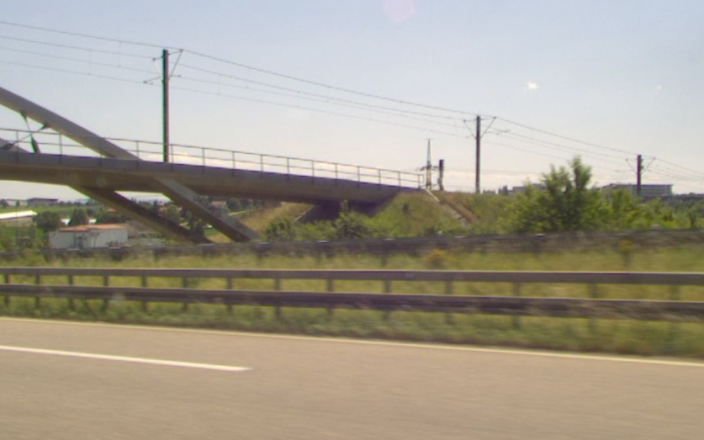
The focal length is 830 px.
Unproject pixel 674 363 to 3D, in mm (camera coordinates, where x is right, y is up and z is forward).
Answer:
(4559, -1951, 11494)

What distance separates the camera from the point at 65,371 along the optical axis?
35.4ft

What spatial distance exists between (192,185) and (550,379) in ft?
142

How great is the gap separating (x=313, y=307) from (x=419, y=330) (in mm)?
2710

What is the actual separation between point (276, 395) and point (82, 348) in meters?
5.87

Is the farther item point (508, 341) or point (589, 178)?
point (589, 178)

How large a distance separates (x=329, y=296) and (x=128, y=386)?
22.6ft

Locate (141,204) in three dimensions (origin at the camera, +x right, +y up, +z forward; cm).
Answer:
(-1444, 97, 5723)

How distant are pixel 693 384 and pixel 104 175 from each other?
4429 cm

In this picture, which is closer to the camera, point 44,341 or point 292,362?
point 292,362

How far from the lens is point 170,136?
54.4 meters

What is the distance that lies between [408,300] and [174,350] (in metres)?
4.33

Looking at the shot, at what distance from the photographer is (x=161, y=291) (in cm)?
1859

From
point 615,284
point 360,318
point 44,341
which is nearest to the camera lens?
point 615,284

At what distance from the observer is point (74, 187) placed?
55.9 m

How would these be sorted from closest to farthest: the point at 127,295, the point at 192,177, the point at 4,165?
the point at 127,295, the point at 4,165, the point at 192,177

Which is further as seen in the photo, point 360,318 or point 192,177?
point 192,177

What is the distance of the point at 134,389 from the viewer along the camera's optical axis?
30.6 ft

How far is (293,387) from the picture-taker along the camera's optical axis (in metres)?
9.54

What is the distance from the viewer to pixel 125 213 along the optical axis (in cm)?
5799

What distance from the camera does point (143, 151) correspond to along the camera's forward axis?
47.4 m

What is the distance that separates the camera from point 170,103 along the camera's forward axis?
178 ft

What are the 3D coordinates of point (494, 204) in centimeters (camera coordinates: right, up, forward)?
(1178, 122, 6833)
